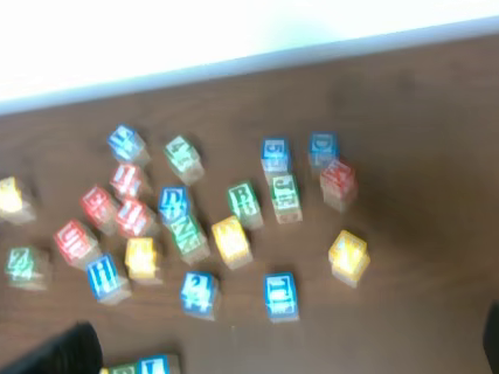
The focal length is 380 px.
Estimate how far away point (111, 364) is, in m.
0.403
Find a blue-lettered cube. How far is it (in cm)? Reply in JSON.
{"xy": [109, 284], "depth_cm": 41.5}
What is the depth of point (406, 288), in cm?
39.9
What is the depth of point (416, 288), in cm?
39.7
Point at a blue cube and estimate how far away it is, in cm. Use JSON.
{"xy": [173, 205], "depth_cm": 43.2}
